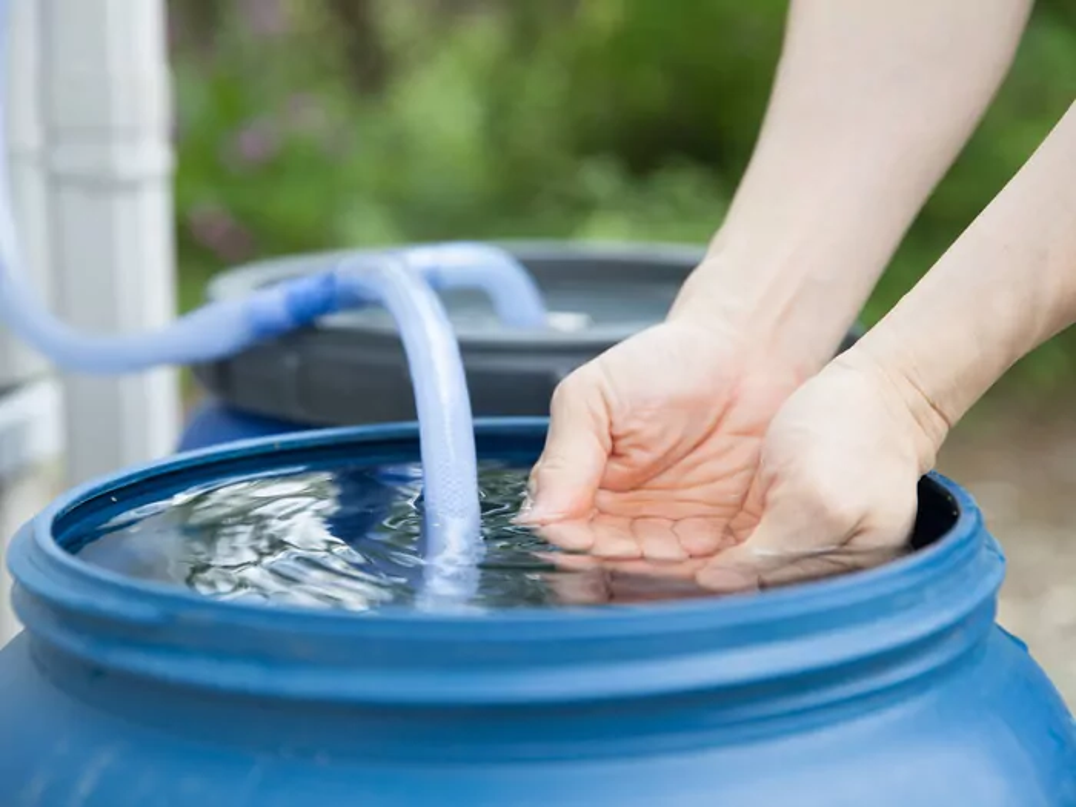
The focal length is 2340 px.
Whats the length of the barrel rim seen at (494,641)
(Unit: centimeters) Approx. 37.0 cm.
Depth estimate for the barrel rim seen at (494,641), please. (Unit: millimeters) Approx. 875 mm.
